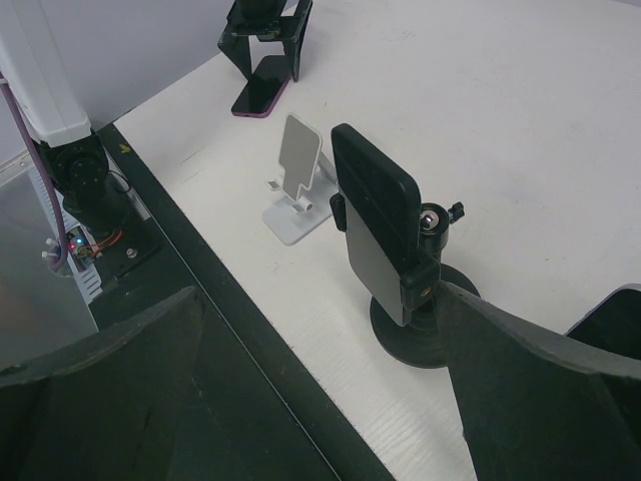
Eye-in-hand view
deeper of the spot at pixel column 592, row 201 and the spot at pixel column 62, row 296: The spot at pixel column 62, row 296.
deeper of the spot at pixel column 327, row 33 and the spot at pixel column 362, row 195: The spot at pixel column 327, row 33.
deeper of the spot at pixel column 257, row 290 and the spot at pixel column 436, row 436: The spot at pixel column 257, row 290.
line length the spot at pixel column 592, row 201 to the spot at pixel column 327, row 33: 0.529m.
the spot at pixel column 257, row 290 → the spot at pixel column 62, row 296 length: 0.280m.
